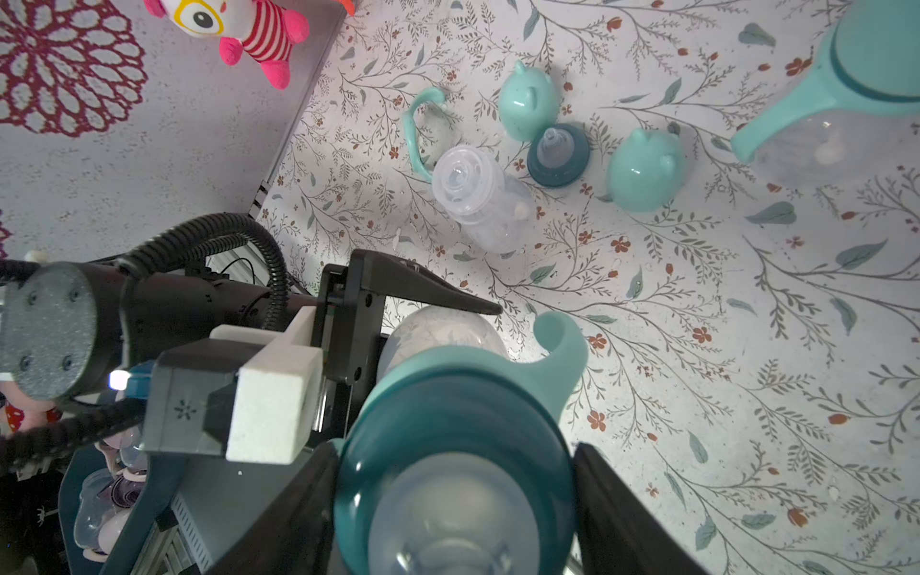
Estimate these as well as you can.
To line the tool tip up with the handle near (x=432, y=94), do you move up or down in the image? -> Needs to go up.
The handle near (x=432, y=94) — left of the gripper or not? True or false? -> true
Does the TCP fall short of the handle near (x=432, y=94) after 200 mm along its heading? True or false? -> true
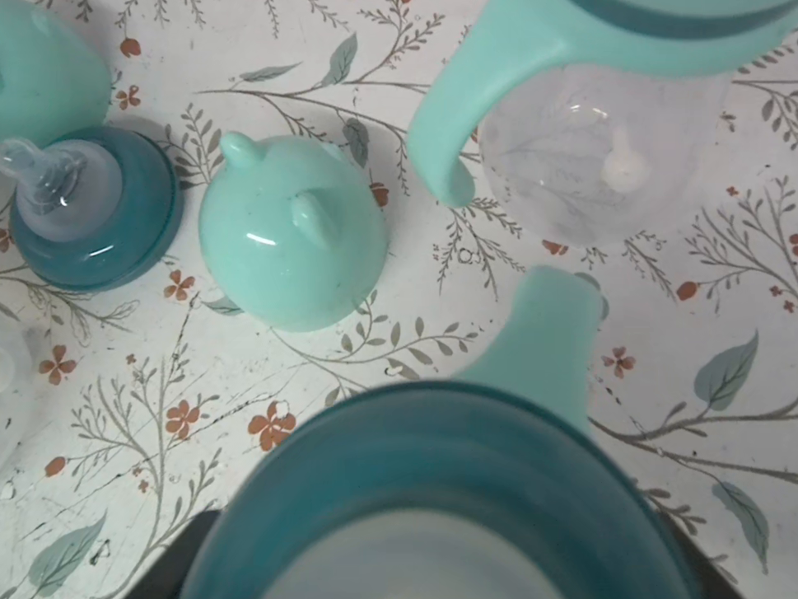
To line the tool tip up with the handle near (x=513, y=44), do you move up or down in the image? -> Needs to go up.
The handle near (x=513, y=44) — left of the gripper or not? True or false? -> false
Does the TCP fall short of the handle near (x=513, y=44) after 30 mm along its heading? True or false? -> true
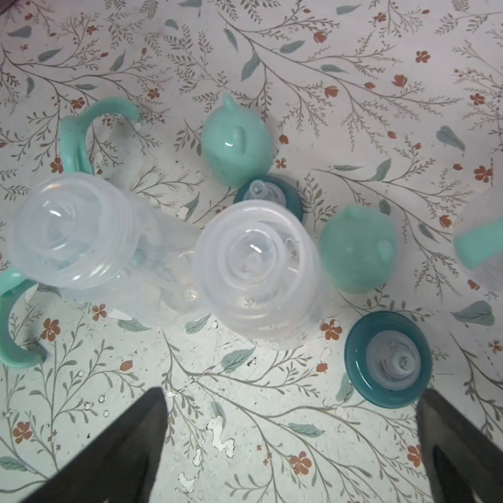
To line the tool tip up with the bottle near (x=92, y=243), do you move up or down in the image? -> Needs to go up.
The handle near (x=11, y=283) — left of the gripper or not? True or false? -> true
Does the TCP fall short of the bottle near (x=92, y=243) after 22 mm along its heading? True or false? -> true
